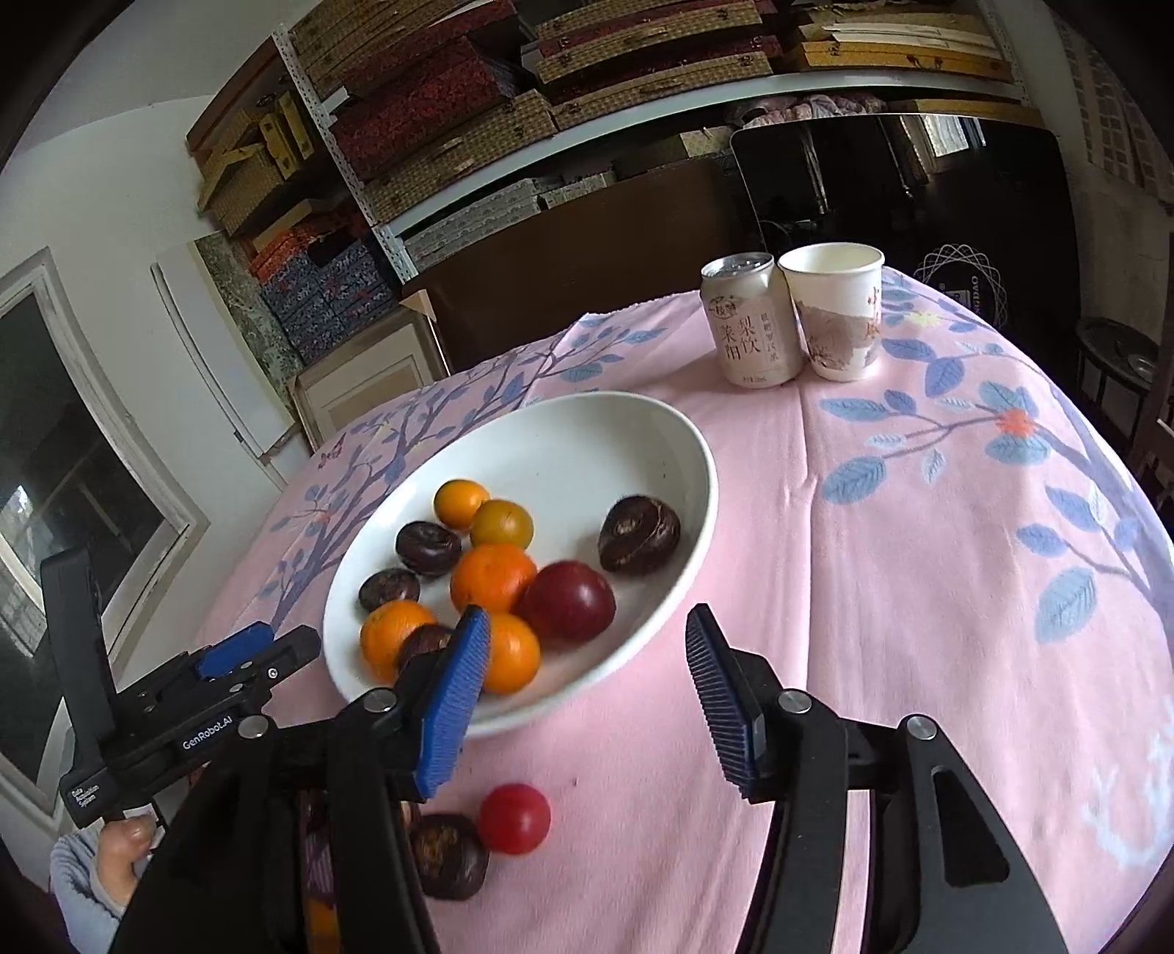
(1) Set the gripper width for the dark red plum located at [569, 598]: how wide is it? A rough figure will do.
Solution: That'd be about 4 cm.
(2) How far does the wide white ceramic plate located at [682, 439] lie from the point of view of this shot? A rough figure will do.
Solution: About 25 cm from the camera.
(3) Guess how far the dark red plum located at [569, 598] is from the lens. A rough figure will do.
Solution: Around 18 cm.
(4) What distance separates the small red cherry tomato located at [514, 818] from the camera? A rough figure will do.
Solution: About 13 cm.
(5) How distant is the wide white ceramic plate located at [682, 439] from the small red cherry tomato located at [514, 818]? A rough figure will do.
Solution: Around 21 cm.
